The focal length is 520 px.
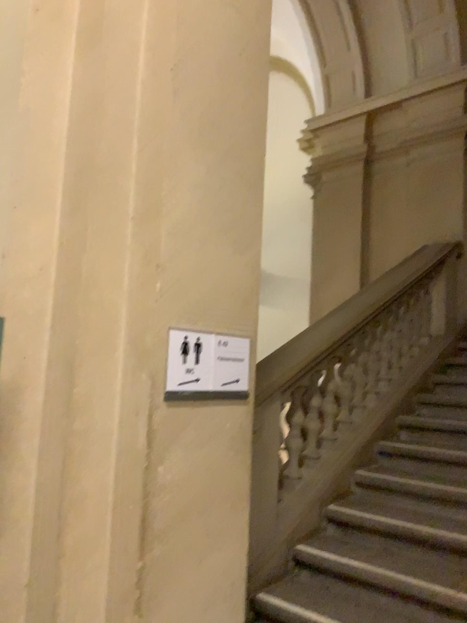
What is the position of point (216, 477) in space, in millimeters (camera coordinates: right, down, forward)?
(-65, 605, 1890)

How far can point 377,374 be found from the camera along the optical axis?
13.2 feet

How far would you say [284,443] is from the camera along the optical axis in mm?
2977

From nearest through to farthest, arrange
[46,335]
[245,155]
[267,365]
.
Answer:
[46,335] → [245,155] → [267,365]

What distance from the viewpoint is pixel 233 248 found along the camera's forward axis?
201 centimetres

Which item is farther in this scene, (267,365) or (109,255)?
(267,365)

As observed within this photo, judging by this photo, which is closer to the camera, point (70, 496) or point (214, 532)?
point (70, 496)

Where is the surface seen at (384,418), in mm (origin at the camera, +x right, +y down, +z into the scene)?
(1070, 777, 3727)

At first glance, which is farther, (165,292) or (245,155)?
(245,155)

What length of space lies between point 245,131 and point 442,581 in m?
2.19

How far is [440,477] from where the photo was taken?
3080mm

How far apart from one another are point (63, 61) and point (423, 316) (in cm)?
372

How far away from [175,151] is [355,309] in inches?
92.5

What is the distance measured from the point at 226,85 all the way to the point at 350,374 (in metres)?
2.32

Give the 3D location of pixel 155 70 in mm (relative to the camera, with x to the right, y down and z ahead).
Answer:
(-278, -844, 1843)

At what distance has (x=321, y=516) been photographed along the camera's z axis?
119 inches

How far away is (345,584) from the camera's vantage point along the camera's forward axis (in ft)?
8.63

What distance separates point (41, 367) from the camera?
174 centimetres

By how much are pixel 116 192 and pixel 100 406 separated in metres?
0.73

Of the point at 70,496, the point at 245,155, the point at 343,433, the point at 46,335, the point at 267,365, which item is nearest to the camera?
the point at 70,496

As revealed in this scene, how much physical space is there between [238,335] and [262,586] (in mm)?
1404

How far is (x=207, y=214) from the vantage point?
6.25 feet

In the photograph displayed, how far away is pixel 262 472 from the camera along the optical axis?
2680mm
